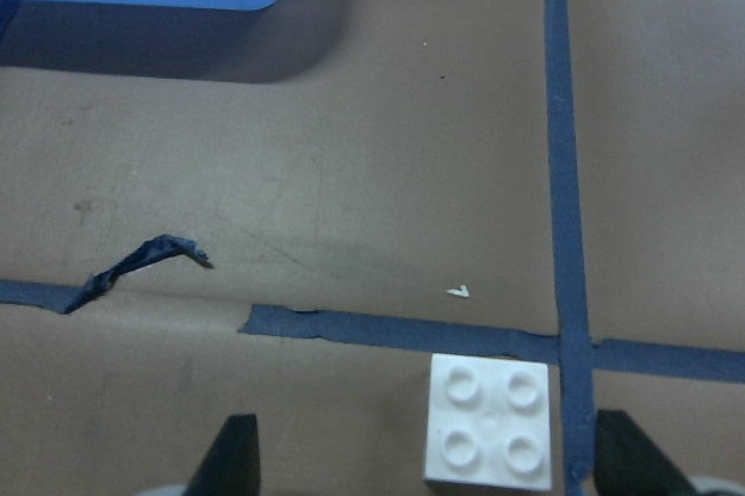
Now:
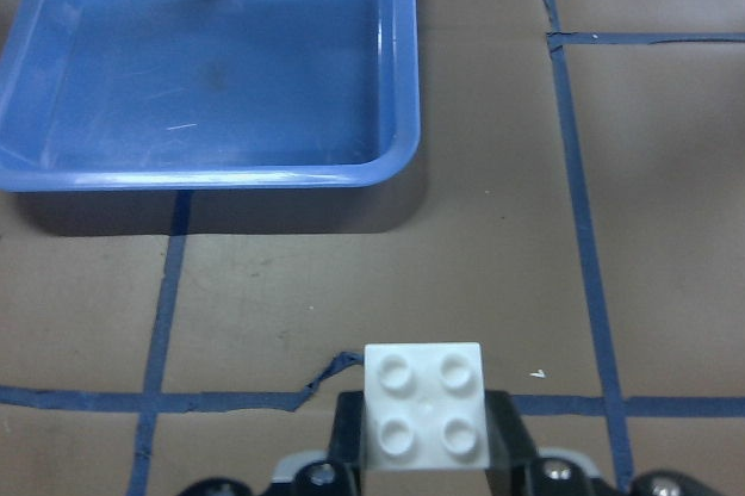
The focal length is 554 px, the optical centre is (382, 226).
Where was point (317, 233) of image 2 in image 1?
[170, 77]
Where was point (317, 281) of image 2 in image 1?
[152, 138]
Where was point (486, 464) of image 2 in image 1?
on the gripper
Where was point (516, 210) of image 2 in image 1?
[462, 70]
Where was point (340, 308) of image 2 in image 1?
[176, 175]
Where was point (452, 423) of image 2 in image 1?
moved
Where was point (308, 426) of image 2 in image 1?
[81, 334]
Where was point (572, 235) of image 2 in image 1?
[540, 108]
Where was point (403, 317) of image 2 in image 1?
[267, 196]
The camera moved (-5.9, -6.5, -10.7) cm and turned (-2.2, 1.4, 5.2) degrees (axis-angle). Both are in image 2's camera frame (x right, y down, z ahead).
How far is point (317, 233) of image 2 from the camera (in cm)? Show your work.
Match in image 1: (170, 77)
Lens distortion: small
Corrected for the turn = (170, 77) rotated by (2.2, -1.4, -5.2) degrees = (138, 73)
Shift in x = 138 − 317 = -179 px
Pixels from centre = 138 − 382 = -244 px
Depth = (focal length × move right − pixels from centre × move ahead) / shift = (554 × (-5.9) − (-244) × (-10.7)) / (-179) = (-3268.6 − 2610.8) / (-179) = -5879.4 / (-179) = 32.8 cm
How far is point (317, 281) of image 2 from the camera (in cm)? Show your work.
Match in image 1: (152, 138)
Lens distortion: small
Corrected for the turn = (152, 138) rotated by (2.2, -1.4, -5.2) degrees = (126, 137)
Shift in x = 126 − 317 = -191 px
Pixels from centre = 126 − 382 = -256 px
Depth = (focal length × move right − pixels from centre × move ahead) / shift = (554 × (-5.9) − (-256) × (-10.7)) / (-191) = (-3268.6 − 2739.2) / (-191) = -6007.8 / (-191) = 31.5 cm
